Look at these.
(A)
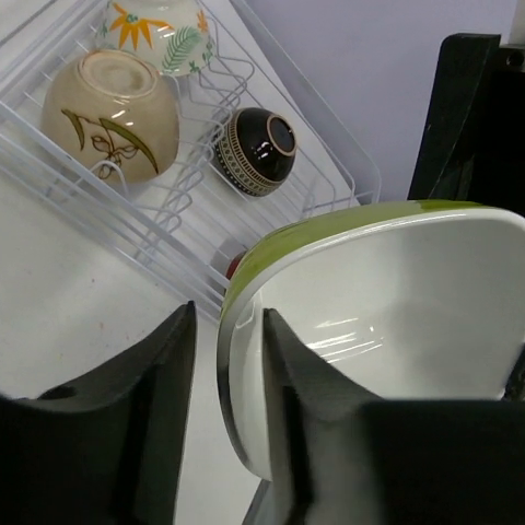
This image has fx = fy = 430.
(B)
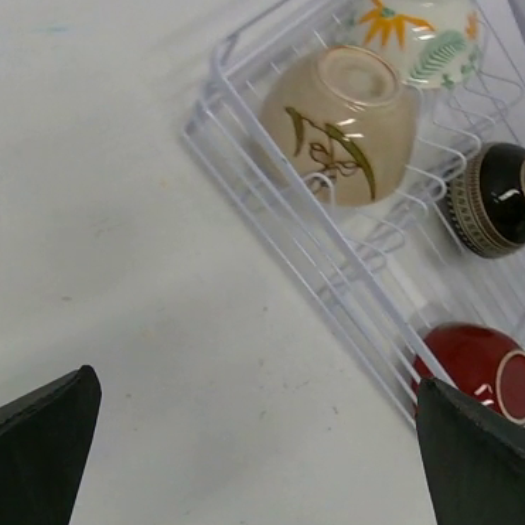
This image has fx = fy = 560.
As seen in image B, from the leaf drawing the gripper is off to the left.
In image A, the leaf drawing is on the left.
